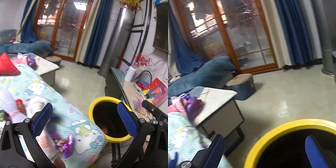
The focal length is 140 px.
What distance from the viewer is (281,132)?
0.361 meters

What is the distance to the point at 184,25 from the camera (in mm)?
2544

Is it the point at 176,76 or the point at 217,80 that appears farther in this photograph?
the point at 176,76

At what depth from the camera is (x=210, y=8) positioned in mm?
2314

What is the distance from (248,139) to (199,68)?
65.30 inches

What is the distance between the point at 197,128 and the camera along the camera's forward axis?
777mm

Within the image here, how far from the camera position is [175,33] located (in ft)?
7.761

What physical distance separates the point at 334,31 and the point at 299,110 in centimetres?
99.8

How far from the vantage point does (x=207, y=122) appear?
82.6 centimetres

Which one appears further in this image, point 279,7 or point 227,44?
point 227,44

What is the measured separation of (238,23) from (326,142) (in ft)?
7.872

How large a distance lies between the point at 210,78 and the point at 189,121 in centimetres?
145.3

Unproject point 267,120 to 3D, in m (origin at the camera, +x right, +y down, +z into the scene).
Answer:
(0.142, 0.329, 1.222)

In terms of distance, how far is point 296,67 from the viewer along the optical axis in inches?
82.67

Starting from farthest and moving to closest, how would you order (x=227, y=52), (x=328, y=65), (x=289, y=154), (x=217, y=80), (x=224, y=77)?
(x=227, y=52), (x=224, y=77), (x=217, y=80), (x=328, y=65), (x=289, y=154)

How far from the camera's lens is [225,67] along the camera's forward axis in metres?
2.317

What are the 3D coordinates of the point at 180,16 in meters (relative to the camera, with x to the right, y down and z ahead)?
(-1.526, -1.471, 2.454)

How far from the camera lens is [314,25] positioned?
1713 millimetres

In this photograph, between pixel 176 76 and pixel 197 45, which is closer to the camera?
pixel 176 76

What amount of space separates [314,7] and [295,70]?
3.188 feet

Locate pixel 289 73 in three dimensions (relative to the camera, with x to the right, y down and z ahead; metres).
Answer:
(0.543, -0.164, 1.999)

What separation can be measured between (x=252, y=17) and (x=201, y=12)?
1.077 metres

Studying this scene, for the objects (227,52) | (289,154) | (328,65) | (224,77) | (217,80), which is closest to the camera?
(289,154)
